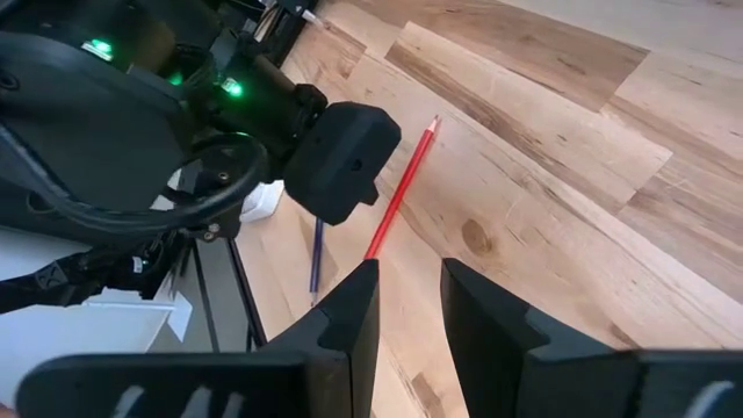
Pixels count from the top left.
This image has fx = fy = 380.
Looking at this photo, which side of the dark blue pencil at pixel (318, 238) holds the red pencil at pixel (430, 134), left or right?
right
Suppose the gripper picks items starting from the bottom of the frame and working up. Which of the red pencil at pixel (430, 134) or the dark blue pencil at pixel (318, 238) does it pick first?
the dark blue pencil
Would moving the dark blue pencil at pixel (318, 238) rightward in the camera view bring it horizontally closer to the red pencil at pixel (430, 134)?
yes
